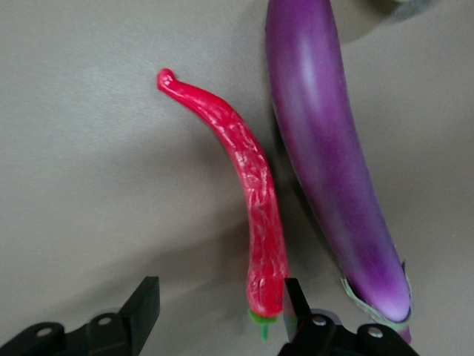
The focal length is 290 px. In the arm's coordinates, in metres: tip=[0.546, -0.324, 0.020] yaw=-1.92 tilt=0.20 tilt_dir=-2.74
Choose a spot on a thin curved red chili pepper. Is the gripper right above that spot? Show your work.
Thin curved red chili pepper: pixel (264, 210)
Going straight down, the gripper lands at: (218, 264)
Gap right in the picture ≈ 0.027 m
Gap up in the picture ≈ 0.044 m
Picture right, in the arm's axes = (cos(yaw), sin(yaw)) = (cos(-1.92), sin(-1.92)) = (-0.342, -0.940)
Picture up, in the arm's axes = (-sin(yaw), cos(yaw)) = (0.940, -0.342)
Move = gap right × picture right + gap up × picture up = 0.027 × (-0.342, -0.940) + 0.044 × (0.940, -0.342) = (0.032, -0.040) m
Goal = tip + move = (0.546, -0.324) + (0.032, -0.040) = (0.578, -0.364) m
Distance to move = √(0.032² + (-0.040)²) = 0.051 m
Lined up (within 0.02 m)? 0.051 ≥ 0.02, so no
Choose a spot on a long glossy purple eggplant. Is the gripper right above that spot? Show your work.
Long glossy purple eggplant: pixel (326, 156)
Going straight down, the gripper lands at: (218, 264)
Gap right in the picture ≈ 0.059 m
Gap up in the picture ≈ 0.076 m
Picture right, in the arm's axes = (cos(yaw), sin(yaw)) = (cos(-1.92), sin(-1.92)) = (-0.342, -0.940)
Picture up, in the arm's axes = (-sin(yaw), cos(yaw)) = (0.940, -0.342)
Move = gap right × picture right + gap up × picture up = 0.059 × (-0.342, -0.940) + 0.076 × (0.940, -0.342) = (0.051, -0.081) m
Goal = tip + move = (0.546, -0.324) + (0.051, -0.081) = (0.597, -0.405) m
Distance to move = √(0.051² + (-0.081)²) = 0.096 m
Lined up (within 0.02 m)? 0.096 ≥ 0.02, so no
